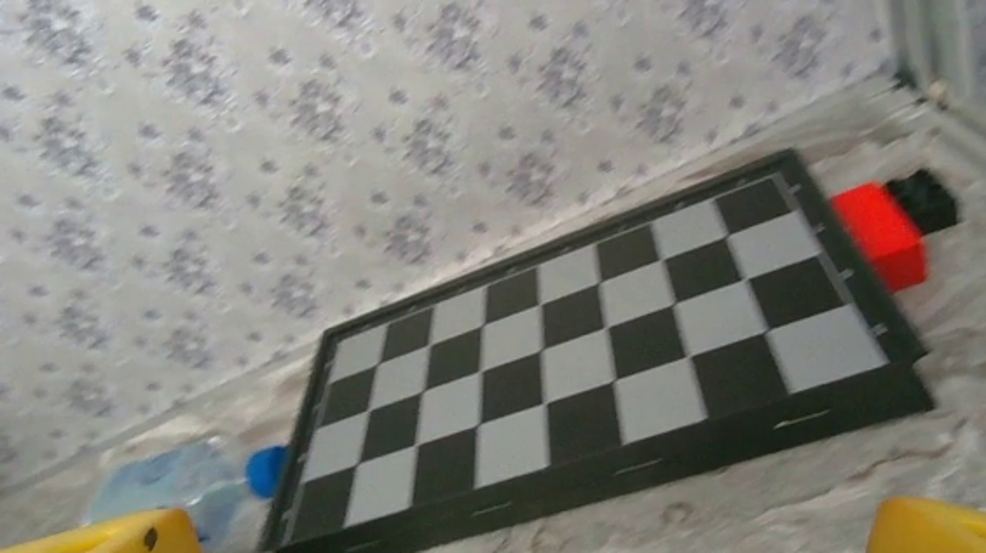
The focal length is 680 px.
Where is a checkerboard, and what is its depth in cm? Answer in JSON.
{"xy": [595, 367], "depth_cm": 36.5}
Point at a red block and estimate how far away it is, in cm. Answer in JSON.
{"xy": [878, 232], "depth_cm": 35.9}
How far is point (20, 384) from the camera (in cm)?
61.4
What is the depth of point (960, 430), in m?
0.297
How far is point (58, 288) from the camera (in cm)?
56.3
